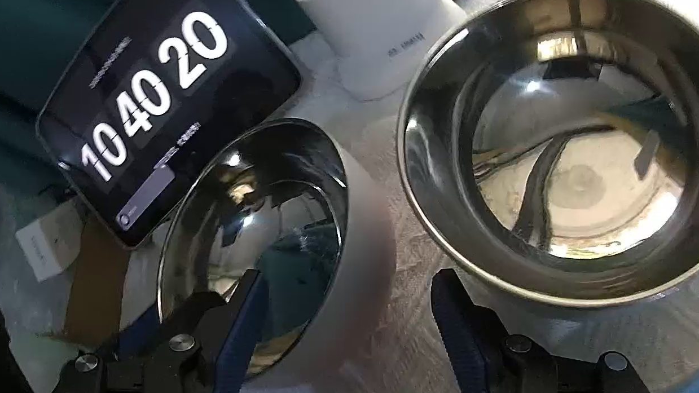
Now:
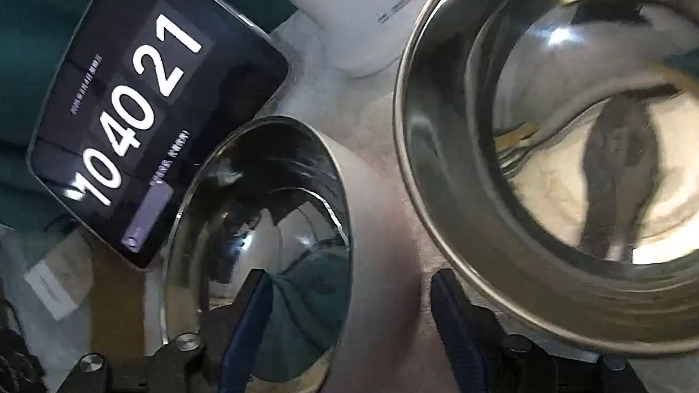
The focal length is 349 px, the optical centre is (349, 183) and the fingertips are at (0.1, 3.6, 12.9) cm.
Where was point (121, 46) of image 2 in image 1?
[150, 34]
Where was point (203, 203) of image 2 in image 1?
[212, 186]
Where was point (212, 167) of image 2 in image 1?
[226, 156]
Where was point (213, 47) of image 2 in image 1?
[236, 51]
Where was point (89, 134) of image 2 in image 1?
[105, 110]
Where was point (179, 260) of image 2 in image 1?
[180, 239]
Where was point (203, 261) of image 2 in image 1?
[204, 240]
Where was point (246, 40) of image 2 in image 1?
[267, 51]
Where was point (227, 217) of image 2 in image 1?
[233, 198]
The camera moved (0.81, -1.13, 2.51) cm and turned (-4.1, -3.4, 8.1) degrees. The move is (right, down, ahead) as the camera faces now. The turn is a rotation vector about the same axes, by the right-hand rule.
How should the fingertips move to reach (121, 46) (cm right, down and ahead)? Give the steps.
In image 1: (150, 34)
Lens distortion: too large to triangulate
Depth by eye ≈ 21.2 cm
Right of the camera ≈ -17.7 cm
Down from the camera ≈ -10.6 cm
Offset = (right, down, depth) − fingertips = (-17.7, -10.6, 21.2) − (0.1, 3.6, 12.9) = (-17.8, -14.2, 8.3) cm
Between the fingers? no
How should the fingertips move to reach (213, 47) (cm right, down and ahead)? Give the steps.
In image 1: (236, 51)
Lens distortion: too large to triangulate
Depth by eye ≈ 22.0 cm
Right of the camera ≈ -9.6 cm
Down from the camera ≈ -9.6 cm
Offset = (right, down, depth) − fingertips = (-9.6, -9.6, 22.0) − (0.1, 3.6, 12.9) = (-9.7, -13.2, 9.1) cm
Between the fingers? no
